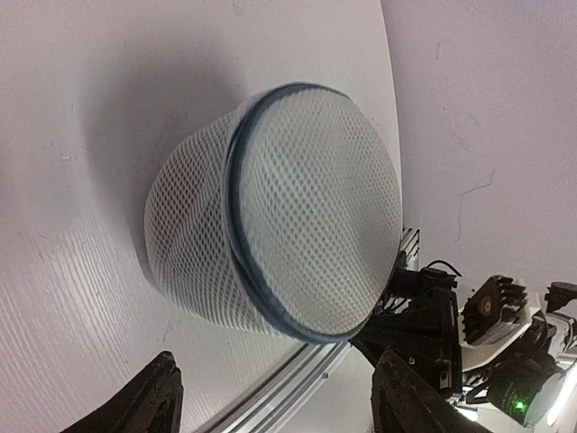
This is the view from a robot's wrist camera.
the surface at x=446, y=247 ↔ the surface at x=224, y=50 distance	698 millimetres.
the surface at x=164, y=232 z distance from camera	187 millimetres.
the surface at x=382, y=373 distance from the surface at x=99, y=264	193 millimetres.
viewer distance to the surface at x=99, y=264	191 millimetres.
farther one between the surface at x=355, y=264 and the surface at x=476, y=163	The surface at x=476, y=163.
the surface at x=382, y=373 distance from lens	88 millimetres.
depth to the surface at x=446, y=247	708 millimetres.
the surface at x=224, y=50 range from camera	262 millimetres.
